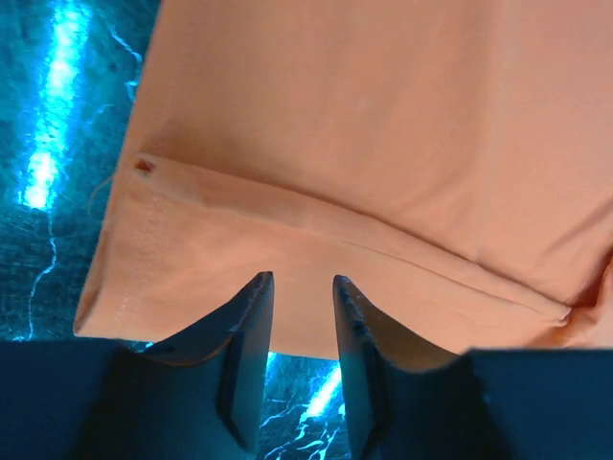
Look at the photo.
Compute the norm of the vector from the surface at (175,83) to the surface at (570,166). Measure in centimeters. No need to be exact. about 24 cm
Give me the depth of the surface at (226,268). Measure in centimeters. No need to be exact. about 19 cm
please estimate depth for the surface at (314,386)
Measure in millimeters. about 274 mm
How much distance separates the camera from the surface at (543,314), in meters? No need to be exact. about 0.31 m
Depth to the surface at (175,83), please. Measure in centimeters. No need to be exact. about 14 cm
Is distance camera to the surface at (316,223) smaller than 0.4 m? yes
